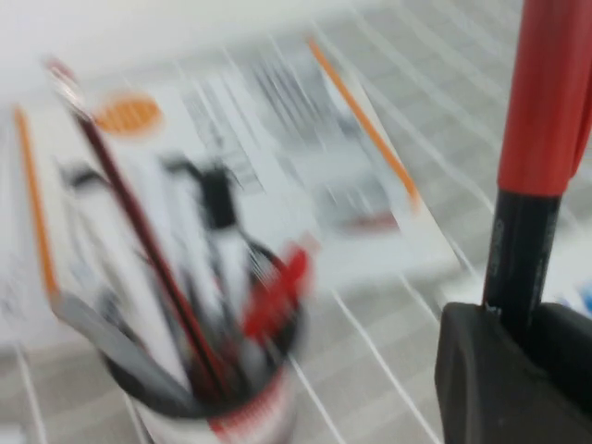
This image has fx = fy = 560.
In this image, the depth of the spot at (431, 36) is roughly 59cm.
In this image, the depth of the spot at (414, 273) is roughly 40cm.
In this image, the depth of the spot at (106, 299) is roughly 37cm.
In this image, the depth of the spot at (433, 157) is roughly 47cm.
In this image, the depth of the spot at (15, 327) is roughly 36cm.
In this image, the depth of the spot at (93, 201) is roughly 43cm.
